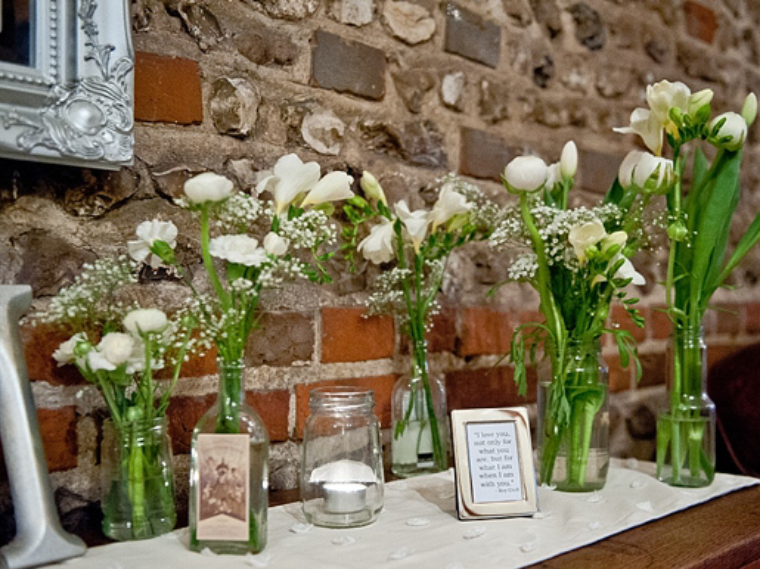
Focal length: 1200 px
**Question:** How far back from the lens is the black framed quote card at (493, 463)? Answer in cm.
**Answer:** 106.1

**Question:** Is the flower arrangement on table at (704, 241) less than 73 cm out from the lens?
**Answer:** no

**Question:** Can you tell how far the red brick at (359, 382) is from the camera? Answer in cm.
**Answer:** 125.0

